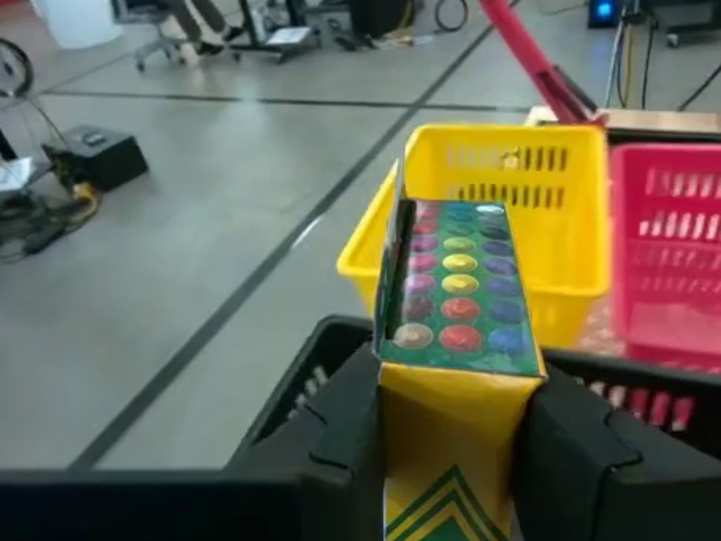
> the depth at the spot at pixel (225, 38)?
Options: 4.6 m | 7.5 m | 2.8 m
4.6 m
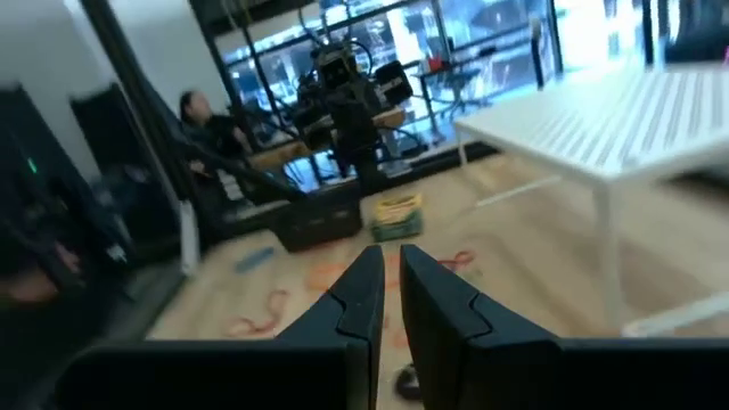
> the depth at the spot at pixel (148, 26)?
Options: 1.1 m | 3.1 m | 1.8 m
3.1 m
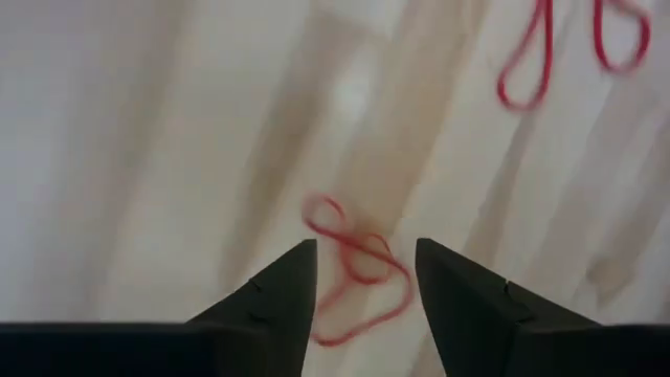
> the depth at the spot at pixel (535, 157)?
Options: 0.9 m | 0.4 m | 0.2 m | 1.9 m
0.2 m
